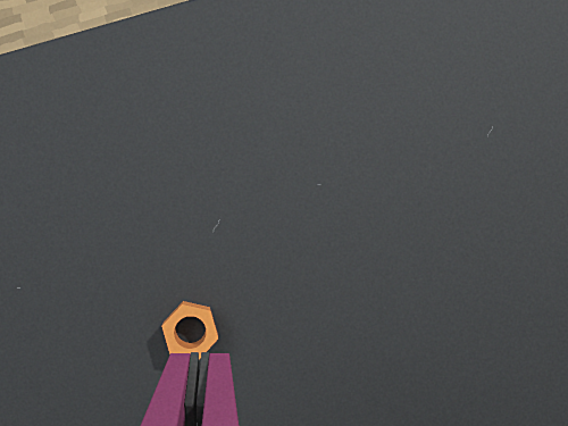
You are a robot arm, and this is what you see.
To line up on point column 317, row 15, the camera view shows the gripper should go up.
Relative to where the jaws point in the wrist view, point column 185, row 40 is 72 mm up.
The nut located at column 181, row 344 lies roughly 106 mm from the fingertips.
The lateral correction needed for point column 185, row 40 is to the left.
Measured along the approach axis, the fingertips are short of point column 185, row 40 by 175 mm.
